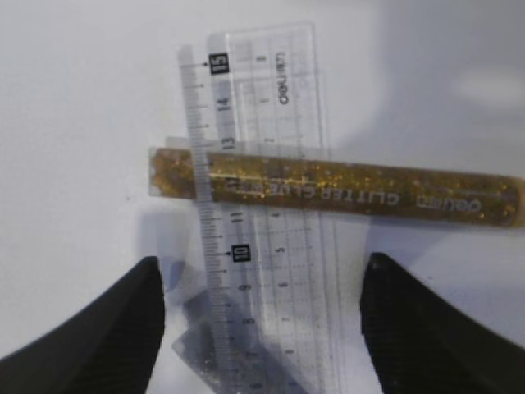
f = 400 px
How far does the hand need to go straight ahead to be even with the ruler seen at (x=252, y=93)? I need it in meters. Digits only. 0.008
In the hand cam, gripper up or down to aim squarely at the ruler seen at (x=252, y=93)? up
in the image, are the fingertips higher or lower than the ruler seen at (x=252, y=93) lower
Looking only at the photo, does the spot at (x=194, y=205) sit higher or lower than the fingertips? higher
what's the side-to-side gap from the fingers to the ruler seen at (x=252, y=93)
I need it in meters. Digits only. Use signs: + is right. -0.002
